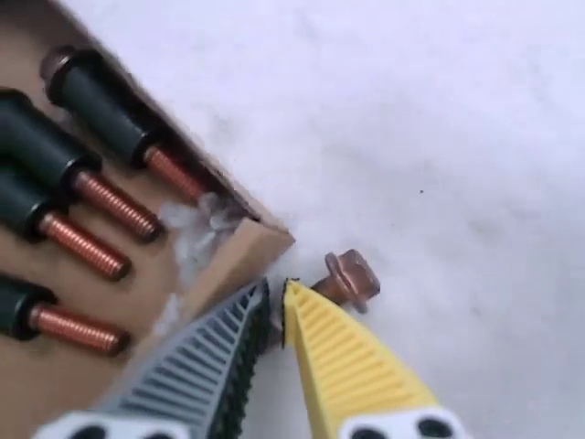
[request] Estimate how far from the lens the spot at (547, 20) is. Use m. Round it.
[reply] About 0.15 metres from the camera.
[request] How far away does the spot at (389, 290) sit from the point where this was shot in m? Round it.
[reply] The camera is 0.15 metres from the spot at (389, 290).
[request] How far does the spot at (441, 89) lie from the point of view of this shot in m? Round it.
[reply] The depth is 0.16 metres.
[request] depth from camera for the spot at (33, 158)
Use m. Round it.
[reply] Roughly 0.16 metres from the viewpoint.
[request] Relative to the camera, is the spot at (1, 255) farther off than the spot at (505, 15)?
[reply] Yes.
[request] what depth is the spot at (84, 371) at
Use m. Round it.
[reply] 0.17 metres, roughly.
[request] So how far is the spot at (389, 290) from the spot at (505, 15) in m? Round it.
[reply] My estimate is 0.11 metres.
